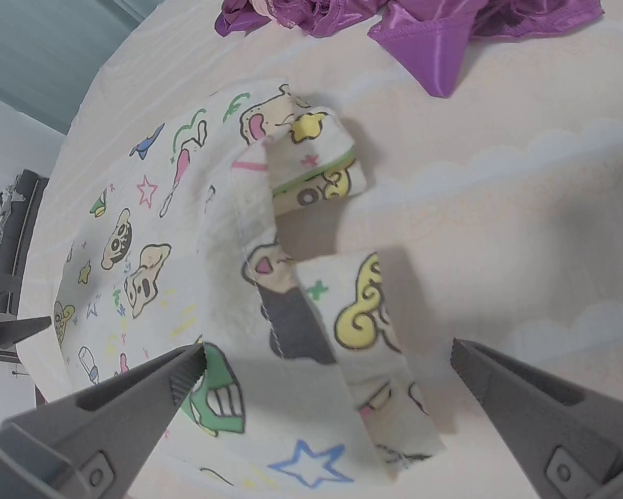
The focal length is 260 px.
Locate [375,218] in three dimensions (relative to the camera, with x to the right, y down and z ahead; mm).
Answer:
(30, -14, 121)

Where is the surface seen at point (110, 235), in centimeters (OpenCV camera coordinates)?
(-17.7, -0.8, 20.0)

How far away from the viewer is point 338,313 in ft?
0.301

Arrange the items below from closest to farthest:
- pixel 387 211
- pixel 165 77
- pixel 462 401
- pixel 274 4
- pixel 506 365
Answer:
pixel 506 365 < pixel 462 401 < pixel 387 211 < pixel 274 4 < pixel 165 77

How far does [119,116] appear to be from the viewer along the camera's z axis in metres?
0.383

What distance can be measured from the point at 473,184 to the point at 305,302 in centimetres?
8.7

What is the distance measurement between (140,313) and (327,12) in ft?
0.812

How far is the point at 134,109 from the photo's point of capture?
13.62 inches

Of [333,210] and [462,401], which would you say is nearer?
[462,401]

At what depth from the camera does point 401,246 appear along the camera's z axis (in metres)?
0.112

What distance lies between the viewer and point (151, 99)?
314 mm

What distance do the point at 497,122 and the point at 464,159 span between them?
0.027 m

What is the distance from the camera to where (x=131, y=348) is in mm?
142

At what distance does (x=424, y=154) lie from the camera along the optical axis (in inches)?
4.51

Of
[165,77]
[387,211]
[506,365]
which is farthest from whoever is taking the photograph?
[165,77]

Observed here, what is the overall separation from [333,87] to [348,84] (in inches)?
0.41

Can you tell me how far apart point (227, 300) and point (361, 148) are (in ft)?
0.327

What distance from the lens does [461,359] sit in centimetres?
8.1

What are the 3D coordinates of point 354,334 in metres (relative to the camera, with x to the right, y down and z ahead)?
(0.014, 0.029, 0.088)

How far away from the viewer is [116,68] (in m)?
0.632

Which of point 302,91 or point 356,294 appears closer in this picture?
point 356,294

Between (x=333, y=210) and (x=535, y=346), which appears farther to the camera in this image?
(x=333, y=210)

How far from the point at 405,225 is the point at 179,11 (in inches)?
30.04
